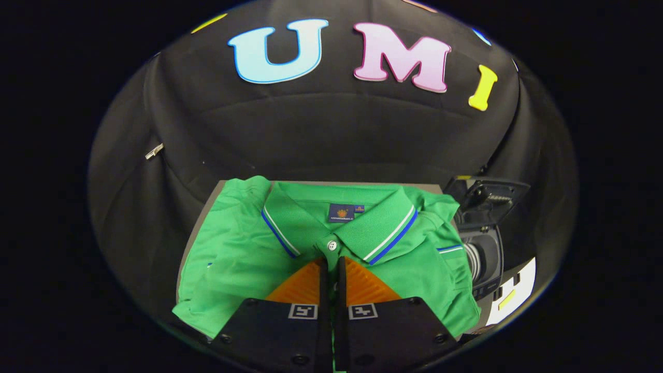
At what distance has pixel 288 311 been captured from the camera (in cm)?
6.0

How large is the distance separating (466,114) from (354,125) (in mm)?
547

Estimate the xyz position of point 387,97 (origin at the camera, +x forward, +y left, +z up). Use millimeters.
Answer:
(506, -190, 405)

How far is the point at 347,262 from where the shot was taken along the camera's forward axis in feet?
0.424

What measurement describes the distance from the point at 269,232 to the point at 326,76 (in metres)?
0.555

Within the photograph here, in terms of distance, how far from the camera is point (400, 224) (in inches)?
6.51

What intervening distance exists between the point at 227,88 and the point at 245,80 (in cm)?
7.6

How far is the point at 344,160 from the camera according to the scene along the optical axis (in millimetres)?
752

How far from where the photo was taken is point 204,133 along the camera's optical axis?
513 mm

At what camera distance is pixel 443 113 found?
0.535 meters

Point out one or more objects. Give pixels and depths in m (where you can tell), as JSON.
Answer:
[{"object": "small dark washing machine", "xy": [487, 259]}, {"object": "green polo shirt", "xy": [243, 259], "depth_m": 0.140}, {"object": "small grey table", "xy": [203, 217], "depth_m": 0.191}]

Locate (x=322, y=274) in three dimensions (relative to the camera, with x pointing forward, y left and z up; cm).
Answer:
(11.0, 0.9, -6.7)

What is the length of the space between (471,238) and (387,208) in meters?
0.444

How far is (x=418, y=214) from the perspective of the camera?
181 millimetres

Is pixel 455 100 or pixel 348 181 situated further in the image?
pixel 348 181

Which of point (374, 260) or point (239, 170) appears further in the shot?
point (239, 170)

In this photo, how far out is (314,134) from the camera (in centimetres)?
62.6

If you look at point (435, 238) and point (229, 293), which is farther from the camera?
point (435, 238)
